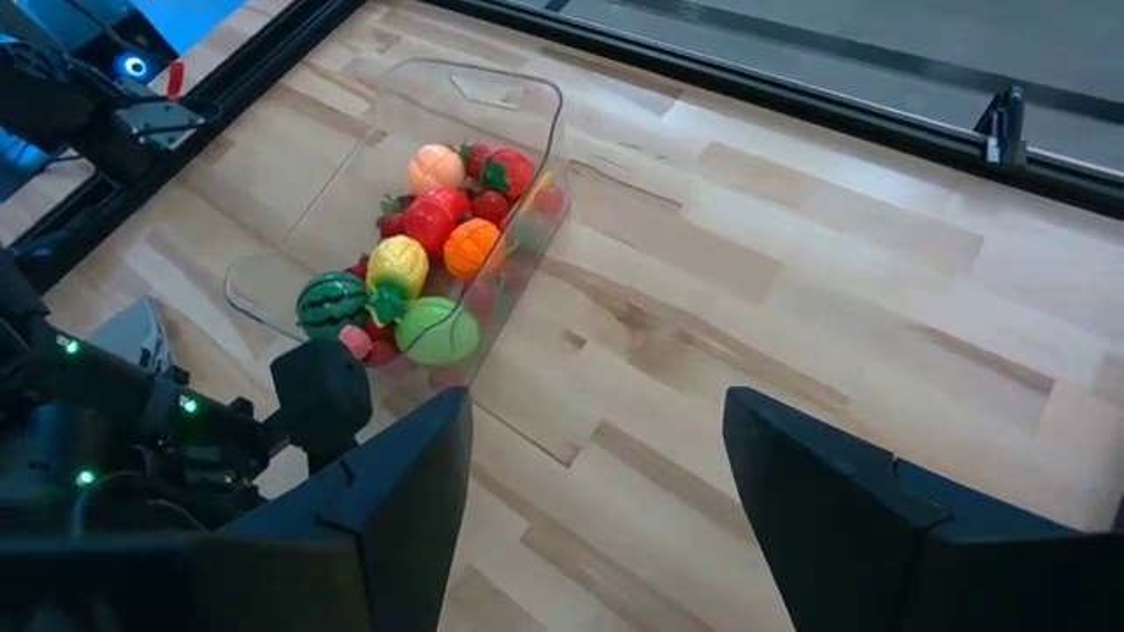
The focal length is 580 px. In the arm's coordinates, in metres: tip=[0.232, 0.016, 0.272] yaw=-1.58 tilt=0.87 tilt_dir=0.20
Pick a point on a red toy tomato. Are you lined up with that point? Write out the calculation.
Red toy tomato: pixel (510, 167)
Going straight down, the gripper lands at: (684, 551)
Error right in the picture ≈ -0.116 m
Error up in the picture ≈ 0.299 m
Picture right, in the arm's axes = (cos(yaw), sin(yaw)) = (cos(-1.58), sin(-1.58)) = (-0.009, -1.000)
Picture up, in the arm's axes = (-sin(yaw), cos(yaw)) = (1.000, -0.009)
Move = error right × picture right + error up × picture up = -0.116 × (-0.009, -1.000) + 0.299 × (1.000, -0.009) = (0.300, 0.113) m
Target = tip + move = (0.232, 0.016) + (0.300, 0.113) = (0.532, 0.129) m
Length of the move = √(0.300² + 0.113²) = 0.321 m
Lined up (within 0.02 m)? 0.321 ≥ 0.02, so no
